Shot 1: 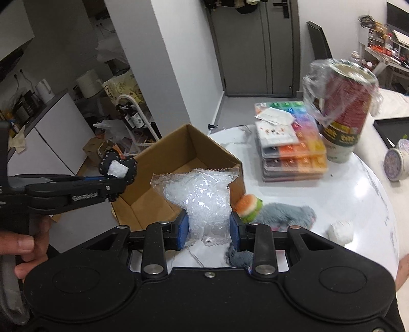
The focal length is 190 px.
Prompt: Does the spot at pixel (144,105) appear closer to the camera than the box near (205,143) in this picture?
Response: No

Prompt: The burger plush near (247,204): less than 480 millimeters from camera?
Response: Yes

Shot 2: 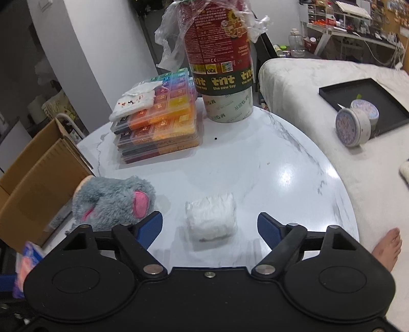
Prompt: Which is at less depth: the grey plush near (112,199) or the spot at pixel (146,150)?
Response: The grey plush near (112,199)

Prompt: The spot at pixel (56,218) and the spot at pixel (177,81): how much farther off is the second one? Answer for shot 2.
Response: About 111 millimeters

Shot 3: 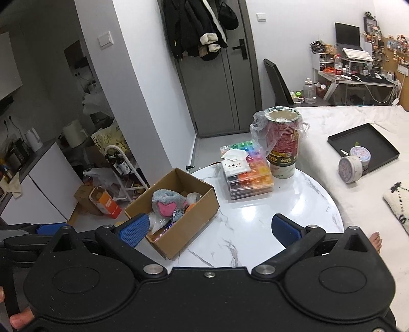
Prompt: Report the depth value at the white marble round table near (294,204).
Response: About 487 millimeters

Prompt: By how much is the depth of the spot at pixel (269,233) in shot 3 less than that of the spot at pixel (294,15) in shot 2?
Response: 680 millimeters

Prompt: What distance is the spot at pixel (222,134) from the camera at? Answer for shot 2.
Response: About 284 millimeters

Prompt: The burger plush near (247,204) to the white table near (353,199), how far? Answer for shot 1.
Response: About 222 millimeters

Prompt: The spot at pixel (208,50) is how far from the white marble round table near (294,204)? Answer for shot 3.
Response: About 1501 millimeters

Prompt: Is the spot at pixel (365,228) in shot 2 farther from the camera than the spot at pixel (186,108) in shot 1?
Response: No

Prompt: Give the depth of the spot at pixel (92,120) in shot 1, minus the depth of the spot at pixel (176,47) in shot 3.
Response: 281 millimeters

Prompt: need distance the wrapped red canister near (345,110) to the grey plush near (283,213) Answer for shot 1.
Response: About 213 millimeters

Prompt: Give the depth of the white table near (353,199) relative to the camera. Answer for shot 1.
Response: About 292 millimeters

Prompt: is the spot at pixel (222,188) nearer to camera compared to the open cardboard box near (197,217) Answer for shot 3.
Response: No

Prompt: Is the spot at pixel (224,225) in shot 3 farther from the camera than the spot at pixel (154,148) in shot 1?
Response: Yes

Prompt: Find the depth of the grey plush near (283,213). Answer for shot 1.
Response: About 249 millimeters

